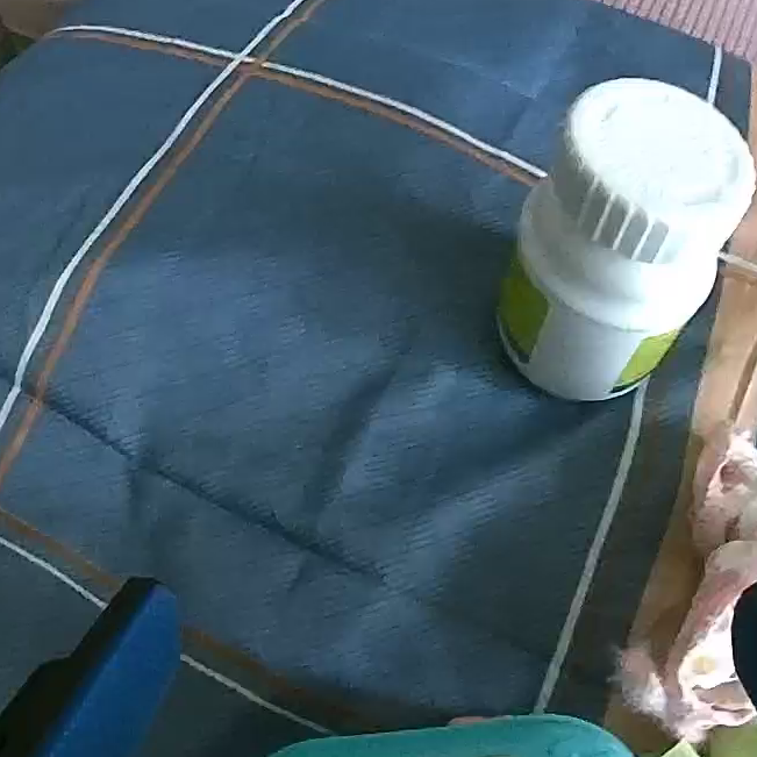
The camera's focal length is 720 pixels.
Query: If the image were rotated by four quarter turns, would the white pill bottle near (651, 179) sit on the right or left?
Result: Right
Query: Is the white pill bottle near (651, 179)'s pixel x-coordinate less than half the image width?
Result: No
